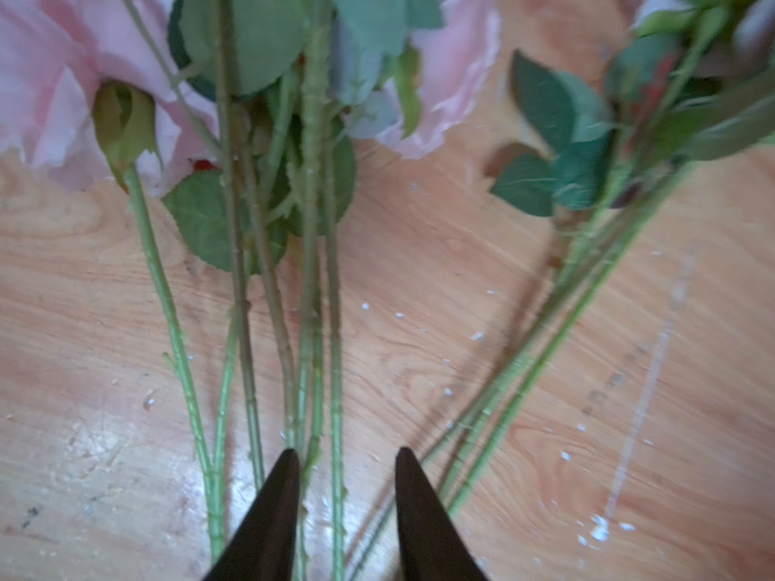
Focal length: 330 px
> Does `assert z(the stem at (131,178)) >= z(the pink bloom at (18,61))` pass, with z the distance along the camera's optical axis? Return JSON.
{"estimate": "yes"}
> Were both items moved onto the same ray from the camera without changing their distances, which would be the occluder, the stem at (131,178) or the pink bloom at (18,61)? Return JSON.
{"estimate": "the pink bloom"}
